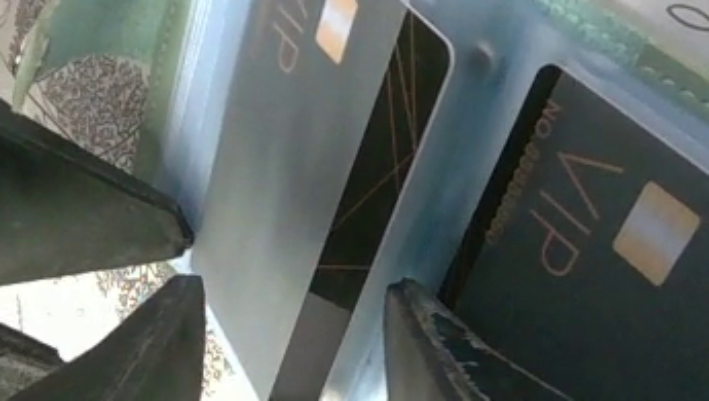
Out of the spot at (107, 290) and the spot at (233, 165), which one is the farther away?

spot at (107, 290)

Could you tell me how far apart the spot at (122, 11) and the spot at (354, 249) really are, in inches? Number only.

3.5

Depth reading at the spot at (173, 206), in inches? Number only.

7.4

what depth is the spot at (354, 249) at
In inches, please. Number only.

5.9

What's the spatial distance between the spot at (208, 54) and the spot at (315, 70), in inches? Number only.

1.4

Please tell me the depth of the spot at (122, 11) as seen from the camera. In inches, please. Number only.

7.9

